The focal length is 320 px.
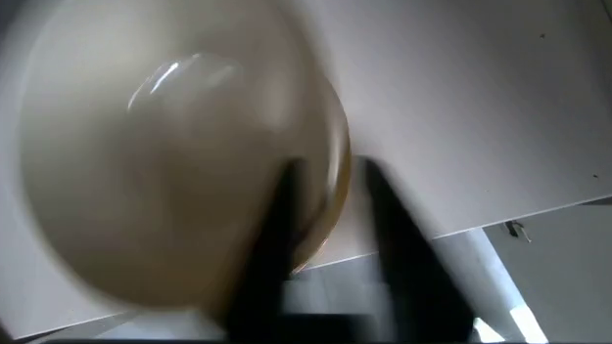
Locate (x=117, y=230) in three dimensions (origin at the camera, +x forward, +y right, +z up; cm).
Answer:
(14.7, -8.7, -2.7)

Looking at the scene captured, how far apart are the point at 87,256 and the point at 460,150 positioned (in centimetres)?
17.7

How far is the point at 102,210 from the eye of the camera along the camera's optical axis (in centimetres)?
14.8

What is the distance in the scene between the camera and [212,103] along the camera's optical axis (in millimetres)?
152

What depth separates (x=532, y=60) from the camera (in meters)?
0.150

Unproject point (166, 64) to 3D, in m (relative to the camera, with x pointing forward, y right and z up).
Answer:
(0.151, -0.066, 0.051)

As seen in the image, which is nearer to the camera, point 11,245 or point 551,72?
point 551,72

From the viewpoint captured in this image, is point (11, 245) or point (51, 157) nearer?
point (51, 157)

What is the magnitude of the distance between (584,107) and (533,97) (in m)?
0.026

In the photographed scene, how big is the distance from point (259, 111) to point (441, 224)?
10.5 centimetres

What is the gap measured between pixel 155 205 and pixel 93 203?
0.086 ft

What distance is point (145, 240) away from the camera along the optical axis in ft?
0.487

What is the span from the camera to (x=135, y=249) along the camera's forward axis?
145 mm

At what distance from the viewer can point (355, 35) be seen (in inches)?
6.56

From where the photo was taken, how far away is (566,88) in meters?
0.150

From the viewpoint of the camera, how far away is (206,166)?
0.155 m

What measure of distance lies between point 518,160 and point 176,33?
0.558 ft

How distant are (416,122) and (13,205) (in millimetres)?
256

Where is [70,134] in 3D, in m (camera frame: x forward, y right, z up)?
(0.145, -0.107, 0.017)

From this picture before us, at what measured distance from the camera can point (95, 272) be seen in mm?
133
